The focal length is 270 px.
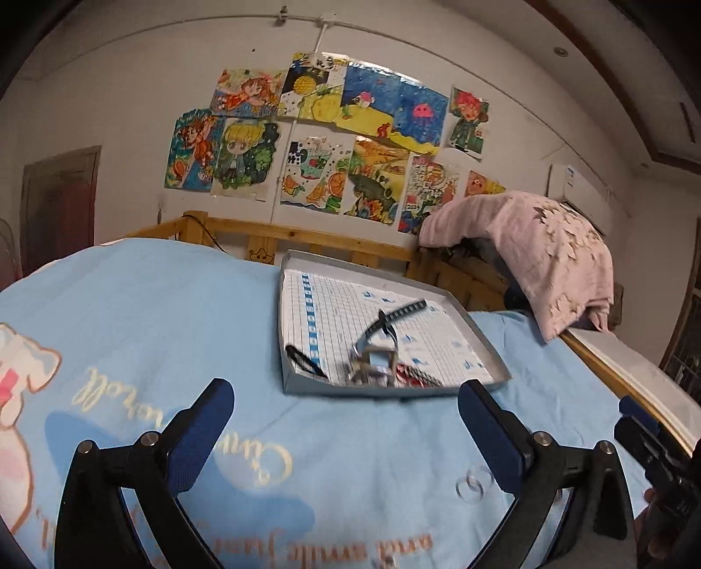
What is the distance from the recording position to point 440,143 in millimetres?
1048

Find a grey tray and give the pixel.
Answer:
(284, 337)

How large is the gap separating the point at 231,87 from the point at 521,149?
4.982 ft

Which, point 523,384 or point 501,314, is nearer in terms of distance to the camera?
point 523,384

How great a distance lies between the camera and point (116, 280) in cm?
23.6

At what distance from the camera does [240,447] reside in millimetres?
186

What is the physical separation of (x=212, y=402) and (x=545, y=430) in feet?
1.286

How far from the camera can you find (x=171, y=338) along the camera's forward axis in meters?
0.215

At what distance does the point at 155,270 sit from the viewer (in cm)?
27.8

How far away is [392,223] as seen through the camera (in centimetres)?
118.1

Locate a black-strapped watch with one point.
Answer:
[396,314]

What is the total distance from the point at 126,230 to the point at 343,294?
4.051 feet

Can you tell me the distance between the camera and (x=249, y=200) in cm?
103.2

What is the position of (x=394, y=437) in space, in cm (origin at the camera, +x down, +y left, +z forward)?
(13.8, -5.0, 25.4)

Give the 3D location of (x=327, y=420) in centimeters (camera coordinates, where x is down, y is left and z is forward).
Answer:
(11.2, 1.8, 24.4)

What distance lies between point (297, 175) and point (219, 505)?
3.705 ft

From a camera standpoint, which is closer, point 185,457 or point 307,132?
point 185,457

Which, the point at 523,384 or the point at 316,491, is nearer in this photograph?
the point at 316,491

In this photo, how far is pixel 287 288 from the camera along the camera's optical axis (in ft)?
1.280
